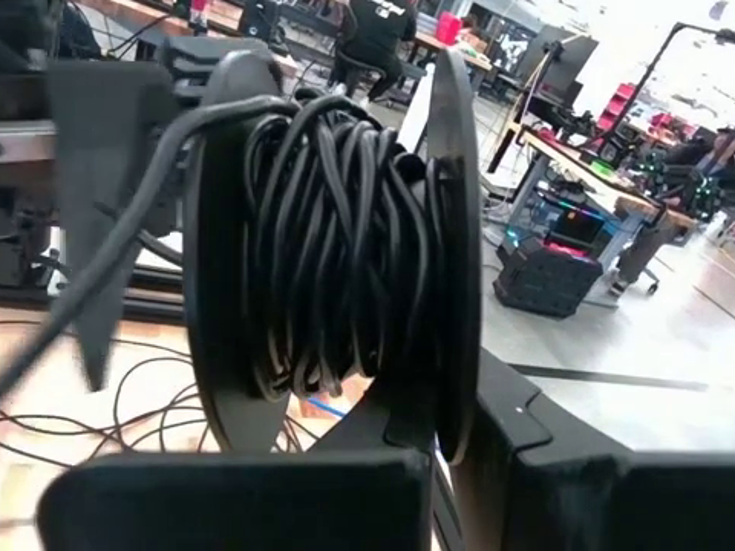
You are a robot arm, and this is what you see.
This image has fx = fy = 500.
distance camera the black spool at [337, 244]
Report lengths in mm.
About 90 millimeters.
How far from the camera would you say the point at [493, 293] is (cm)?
About 277.6 centimeters.
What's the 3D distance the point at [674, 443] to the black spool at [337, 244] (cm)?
Approximately 259.6 centimeters.
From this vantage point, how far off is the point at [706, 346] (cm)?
The point at [706, 346] sits about 324.2 centimeters away.
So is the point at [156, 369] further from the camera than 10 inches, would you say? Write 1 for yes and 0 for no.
1
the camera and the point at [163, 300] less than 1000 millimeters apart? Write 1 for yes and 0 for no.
1
